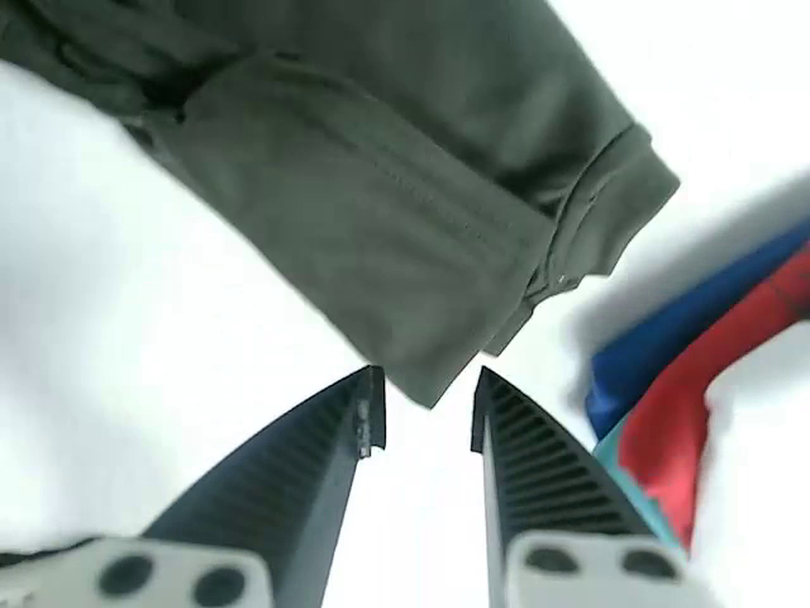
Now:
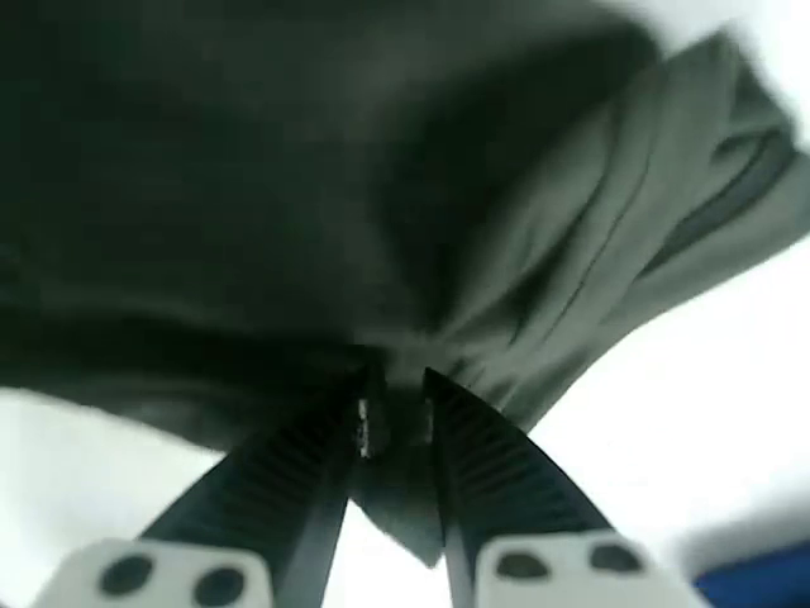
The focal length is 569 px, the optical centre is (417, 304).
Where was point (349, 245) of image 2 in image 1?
[263, 18]
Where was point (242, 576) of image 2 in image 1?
on the gripper
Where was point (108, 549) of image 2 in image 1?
on the gripper
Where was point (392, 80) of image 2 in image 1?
out of view
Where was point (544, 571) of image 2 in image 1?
on the gripper
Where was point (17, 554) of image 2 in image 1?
out of view
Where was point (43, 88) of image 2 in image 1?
out of view
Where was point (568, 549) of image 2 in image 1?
on the gripper
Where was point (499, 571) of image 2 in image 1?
on the gripper
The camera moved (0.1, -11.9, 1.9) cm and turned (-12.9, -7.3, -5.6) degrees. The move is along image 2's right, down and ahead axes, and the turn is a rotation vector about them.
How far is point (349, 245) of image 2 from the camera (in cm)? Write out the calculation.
Match in image 1: (263, 18)
Lens distortion: small
Without the rotation = (263, 18) rotated by (12.9, 7.3, 5.6) degrees = (360, -169)
Shift in y = -169 - 245 = -414 px
Pixels from centre = -169 - 304 = -473 px
Depth = (focal length * move down - pixels from centre * move ahead) / shift = (569 * (-11.9) - (-473) * 1.9) / (-414) = (-6771.1 - (-898.7)) / (-414) = -5872.4 / (-414) = 14.2 cm
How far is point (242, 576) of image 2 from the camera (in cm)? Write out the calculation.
Match in image 1: it moves with the camera, so can't triangulate
Estimated depth ~ 7.1 cm
